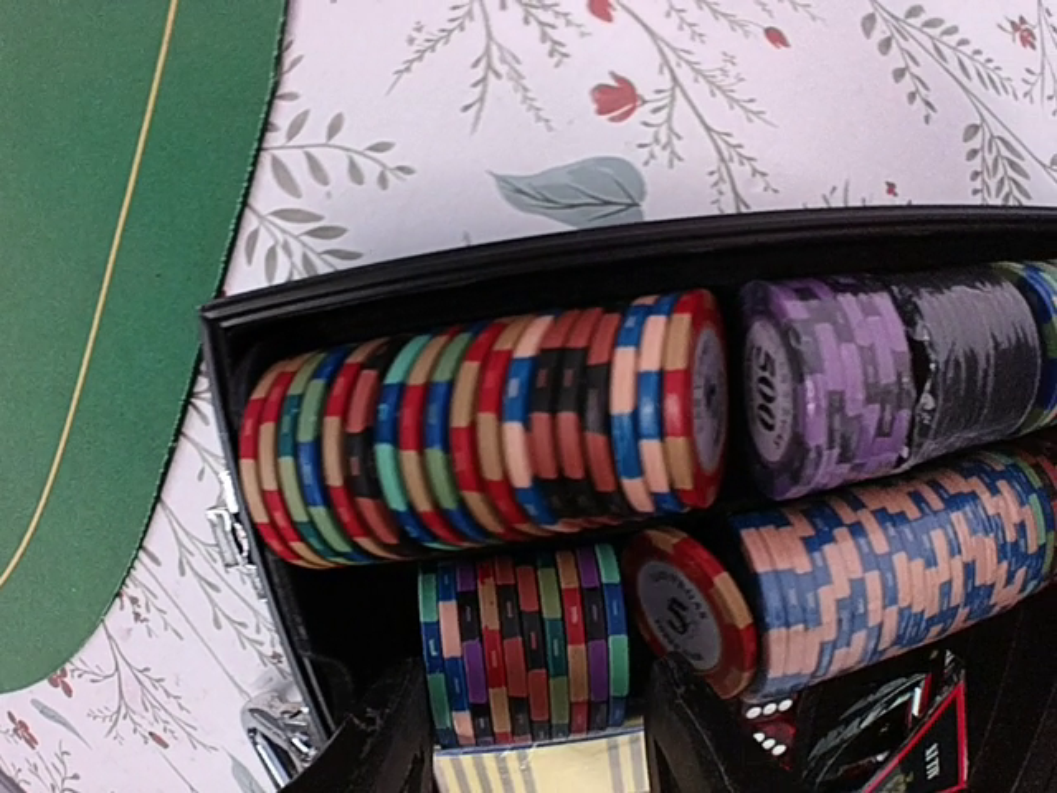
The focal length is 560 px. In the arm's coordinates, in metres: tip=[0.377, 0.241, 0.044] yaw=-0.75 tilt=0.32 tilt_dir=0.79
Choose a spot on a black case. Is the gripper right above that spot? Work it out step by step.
Black case: at (347, 623)
Where the gripper would land: (538, 681)
Gap right in the image: about -0.036 m
Gap up in the image: about 0.008 m
Image right, in the arm's axes = (cos(yaw), sin(yaw)) = (cos(-0.75), sin(-0.75)) = (0.732, -0.682)
Image up, in the arm's axes = (-sin(yaw), cos(yaw)) = (0.682, 0.732)
Move = gap right * image right + gap up * image up = -0.036 * (0.732, -0.682) + 0.008 * (0.682, 0.732) = (-0.021, 0.030) m
Goal = tip + move = (0.377, 0.241) + (-0.021, 0.030) = (0.356, 0.271) m
Length of the move = sqrt((-0.021)^2 + 0.030^2) = 0.037 m
Lined up (within 0.02 m)? 0.037 >= 0.02, so no
